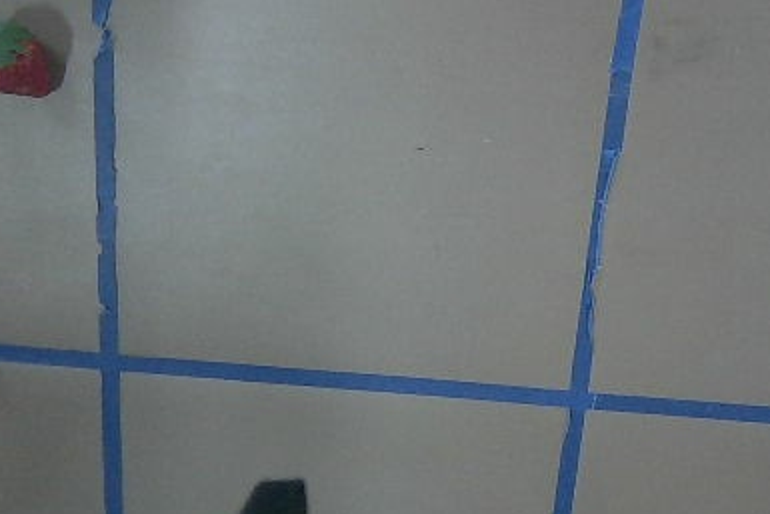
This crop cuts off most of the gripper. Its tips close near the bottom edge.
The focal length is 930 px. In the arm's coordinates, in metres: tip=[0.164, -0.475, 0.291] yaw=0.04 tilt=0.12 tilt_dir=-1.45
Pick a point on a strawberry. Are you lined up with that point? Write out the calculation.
Strawberry: at (7, 59)
Spot straight below the gripper: (539, 149)
Gap right in the image: about -0.231 m
Gap up in the image: about 0.053 m
Image right, in the arm's axes = (cos(yaw), sin(yaw)) = (cos(0.04), sin(0.04)) = (0.999, 0.040)
Image up, in the arm's axes = (-sin(yaw), cos(yaw)) = (-0.040, 0.999)
Move = gap right * image right + gap up * image up = -0.231 * (0.999, 0.040) + 0.053 * (-0.040, 0.999) = (-0.233, 0.044) m
Goal = tip + move = (0.164, -0.475) + (-0.233, 0.044) = (-0.069, -0.431) m
Distance to move = sqrt((-0.233)^2 + 0.044^2) = 0.237 m
Lined up (within 0.02 m)? 0.237 >= 0.02, so no
